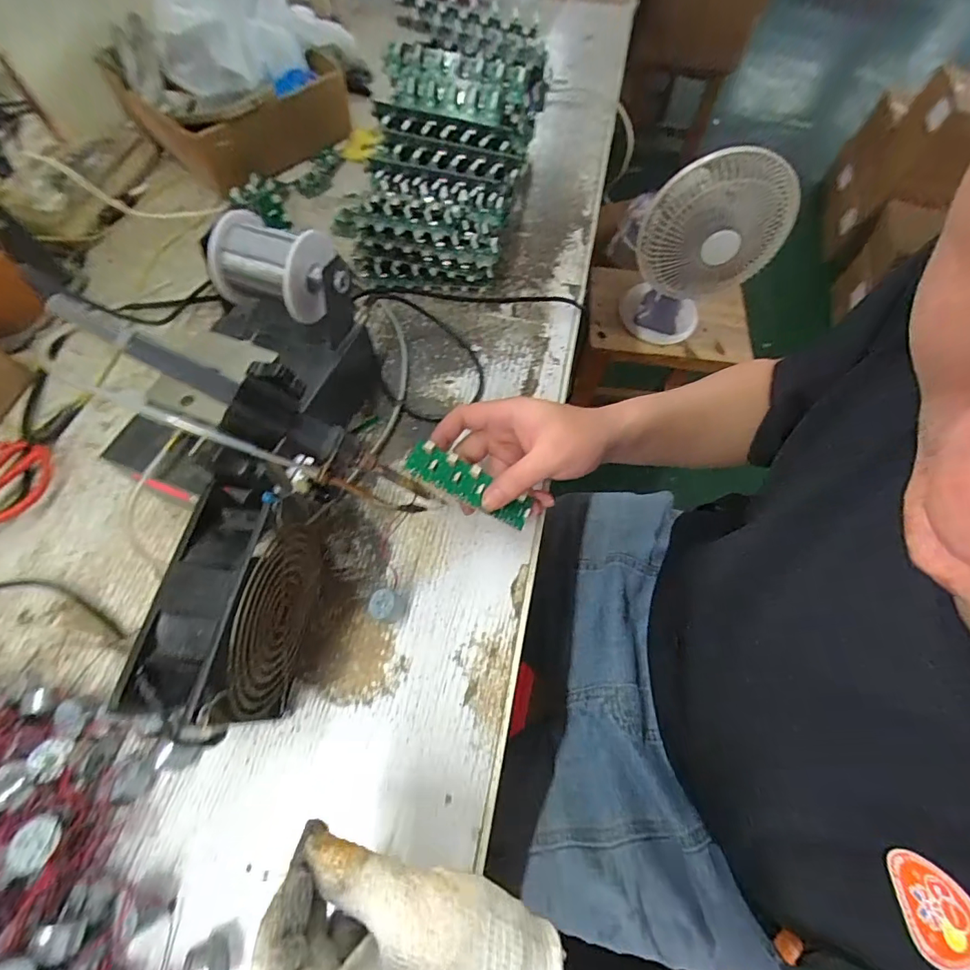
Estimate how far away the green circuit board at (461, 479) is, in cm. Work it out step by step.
Edges: (409, 453), (528, 516)
Real size ≈ 10.0 cm
Size in pixels = sqrt((528 - 409)^2 + (516 - 453)^2) = 135 px
Focal length ≈ 460 px
Depth = focal length * real size / size in pixels = 460 * 10.0 / 135 = 34.1 cm
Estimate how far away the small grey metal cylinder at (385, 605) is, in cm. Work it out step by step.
Edges: (367, 606), (407, 606)
Real size ≈ 3.0 cm
Size in pixels = 407 - 367 = 40 px
Depth = focal length * real size / size in pixels = 460 * 3.0 / 40 = 34.5 cm
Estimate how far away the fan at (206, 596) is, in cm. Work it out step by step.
Edges: (289, 494), (182, 744)
Real size ≈ 16.6 cm
Size in pixels = sqrt((289 - 182)^2 + (744 - 494)^2) = 272 px
Depth = focal length * real size / size in pixels = 460 * 16.6 / 272 = 28.1 cm
